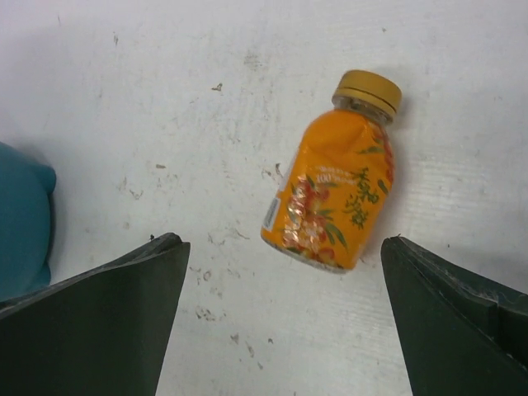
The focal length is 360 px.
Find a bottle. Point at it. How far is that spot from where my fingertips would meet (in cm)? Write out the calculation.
Where the fingertips would meet: pixel (283, 241), depth ≈ 14.9 cm
Bottle: pixel (335, 193), depth ≈ 19.5 cm
Ahead = object depth - fingertip depth = 19.5 - 14.9 = 4.6 cm
Right of the fingertips ≈ 2.7 cm
Down from the fingertips ≈ -2.0 cm
Total distance = sqrt(ahead^2 + right^2 + down^2) = sqrt(4.6^2 + 2.7^2 + (-2.0)^2) = 5.7 cm
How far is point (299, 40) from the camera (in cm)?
27.2
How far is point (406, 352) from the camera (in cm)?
12.2
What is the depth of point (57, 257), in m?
0.40
